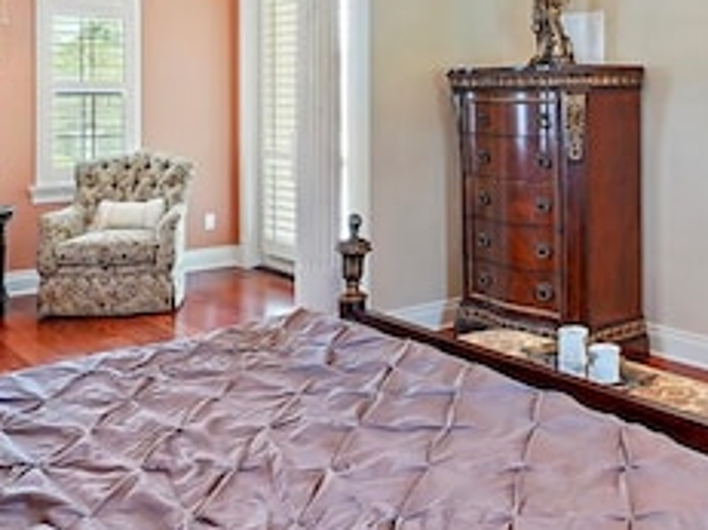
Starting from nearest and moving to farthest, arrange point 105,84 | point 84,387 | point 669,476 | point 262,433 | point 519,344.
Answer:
point 669,476
point 262,433
point 84,387
point 519,344
point 105,84

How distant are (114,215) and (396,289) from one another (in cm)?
208

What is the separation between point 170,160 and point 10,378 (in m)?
3.96

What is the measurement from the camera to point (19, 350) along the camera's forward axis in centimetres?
567

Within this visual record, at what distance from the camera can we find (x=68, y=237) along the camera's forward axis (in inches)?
251

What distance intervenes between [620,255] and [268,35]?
3.76m

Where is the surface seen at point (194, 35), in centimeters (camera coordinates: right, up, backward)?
(-118, 178, -753)

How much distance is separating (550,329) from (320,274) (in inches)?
50.4

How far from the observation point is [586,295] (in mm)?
4592

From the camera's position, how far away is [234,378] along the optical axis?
103 inches

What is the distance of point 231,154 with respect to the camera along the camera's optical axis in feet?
25.8

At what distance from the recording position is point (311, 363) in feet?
8.75

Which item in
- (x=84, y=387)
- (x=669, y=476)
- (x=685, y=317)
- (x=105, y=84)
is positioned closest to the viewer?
(x=669, y=476)

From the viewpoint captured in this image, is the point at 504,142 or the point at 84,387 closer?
the point at 84,387

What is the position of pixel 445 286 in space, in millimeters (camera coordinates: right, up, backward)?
(541, -115, -5561)

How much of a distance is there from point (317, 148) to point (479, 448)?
3.34m

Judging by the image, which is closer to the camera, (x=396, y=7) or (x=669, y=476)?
(x=669, y=476)

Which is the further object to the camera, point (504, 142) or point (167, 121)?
point (167, 121)

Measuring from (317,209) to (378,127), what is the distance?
1.80 ft

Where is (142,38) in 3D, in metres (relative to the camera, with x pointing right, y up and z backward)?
(-1.50, 1.69, -7.30)

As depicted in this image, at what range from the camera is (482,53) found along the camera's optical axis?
5.41 metres

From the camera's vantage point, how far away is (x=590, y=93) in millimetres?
4439

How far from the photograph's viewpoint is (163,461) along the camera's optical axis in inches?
83.1
